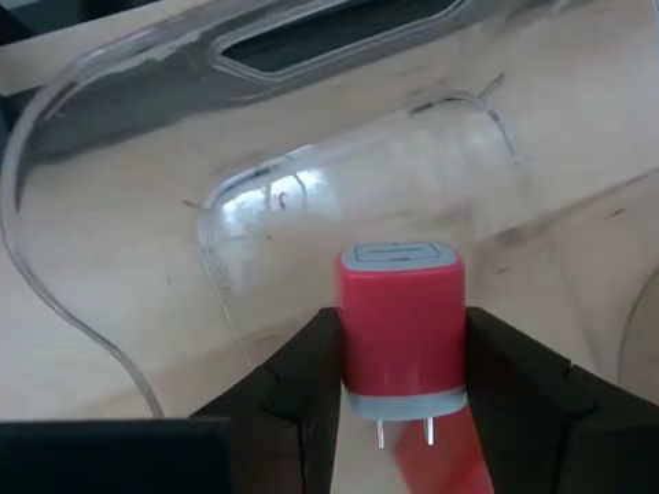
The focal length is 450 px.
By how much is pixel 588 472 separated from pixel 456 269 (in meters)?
0.047

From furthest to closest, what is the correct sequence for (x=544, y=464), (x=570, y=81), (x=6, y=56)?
1. (x=570, y=81)
2. (x=6, y=56)
3. (x=544, y=464)

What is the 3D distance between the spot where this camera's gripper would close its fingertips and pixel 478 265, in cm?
10.5

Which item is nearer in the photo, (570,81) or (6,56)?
(6,56)

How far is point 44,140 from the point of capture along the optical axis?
0.182 meters

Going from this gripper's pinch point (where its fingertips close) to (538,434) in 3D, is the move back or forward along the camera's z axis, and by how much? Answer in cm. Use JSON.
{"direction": "back", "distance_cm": 4.3}

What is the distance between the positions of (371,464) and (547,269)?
0.122 meters

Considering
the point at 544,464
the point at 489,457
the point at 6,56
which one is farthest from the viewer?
the point at 6,56

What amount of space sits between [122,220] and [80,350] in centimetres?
5.5

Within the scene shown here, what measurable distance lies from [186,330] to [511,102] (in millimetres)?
177

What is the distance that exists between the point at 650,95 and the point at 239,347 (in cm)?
23.0

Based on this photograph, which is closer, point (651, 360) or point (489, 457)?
point (489, 457)

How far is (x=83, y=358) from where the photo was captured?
187 mm

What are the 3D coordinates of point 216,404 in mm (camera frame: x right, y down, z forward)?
(-16, 22, 63)

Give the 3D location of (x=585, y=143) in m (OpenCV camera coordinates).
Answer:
(0.123, -0.050, 0.204)

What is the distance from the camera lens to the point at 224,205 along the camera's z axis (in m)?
0.190

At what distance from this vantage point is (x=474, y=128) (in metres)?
0.199

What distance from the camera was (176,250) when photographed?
18.9cm

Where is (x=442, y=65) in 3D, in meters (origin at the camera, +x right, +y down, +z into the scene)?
(0.051, -0.082, 0.197)

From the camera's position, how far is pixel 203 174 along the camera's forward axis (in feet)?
0.621

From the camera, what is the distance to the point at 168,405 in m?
0.190

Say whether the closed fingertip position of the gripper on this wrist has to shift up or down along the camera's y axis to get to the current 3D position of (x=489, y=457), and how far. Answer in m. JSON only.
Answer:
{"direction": "down", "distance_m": 0.021}

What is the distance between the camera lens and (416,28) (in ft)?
0.636

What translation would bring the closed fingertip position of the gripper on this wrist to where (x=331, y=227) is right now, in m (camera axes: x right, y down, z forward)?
(-0.018, -0.029, 0.086)

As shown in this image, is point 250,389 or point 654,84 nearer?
point 250,389

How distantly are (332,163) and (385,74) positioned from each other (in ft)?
0.151

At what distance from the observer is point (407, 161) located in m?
0.196
